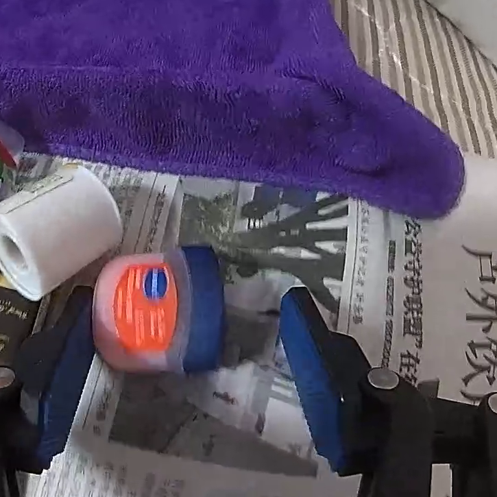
Q1. Can you estimate how wide the small blue-lidded orange-labelled jar near (155, 303) actually is? Tell me briefly.
A1. Just about 3.4 centimetres.

